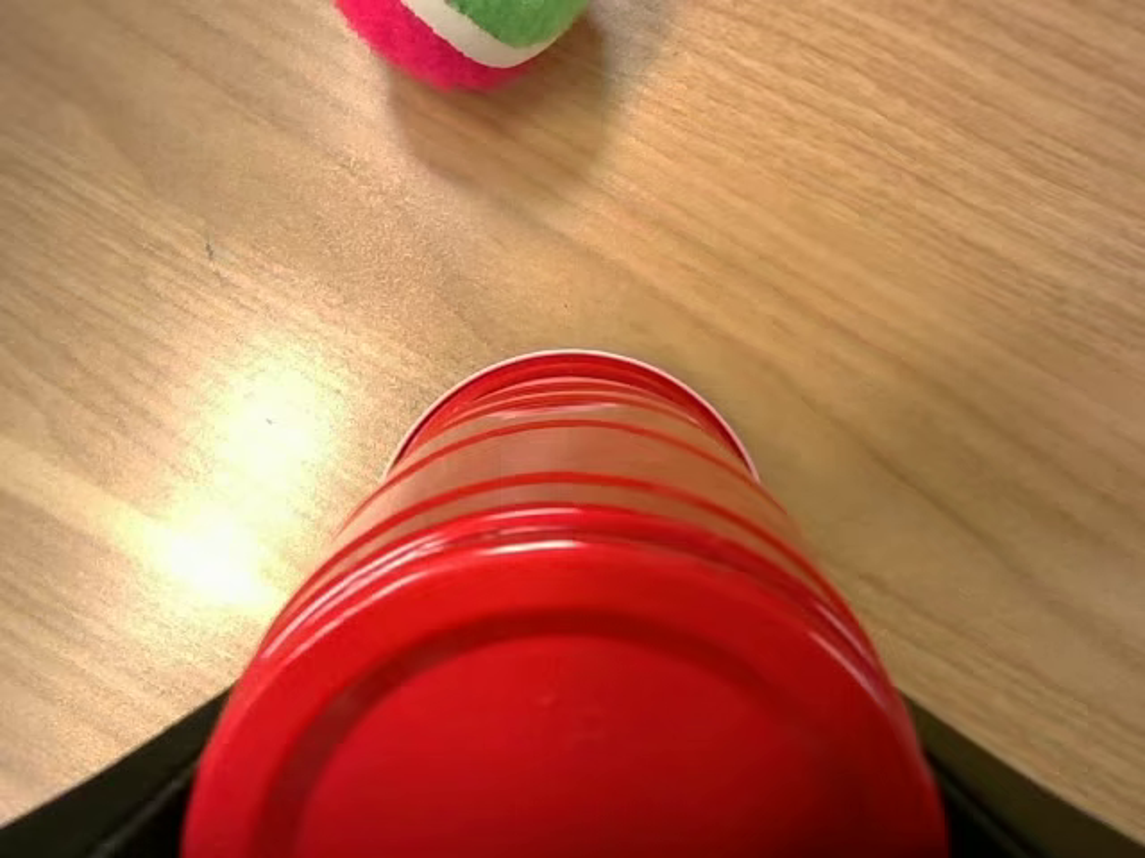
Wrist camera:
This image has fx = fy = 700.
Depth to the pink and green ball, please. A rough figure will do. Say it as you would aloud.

Six inches.

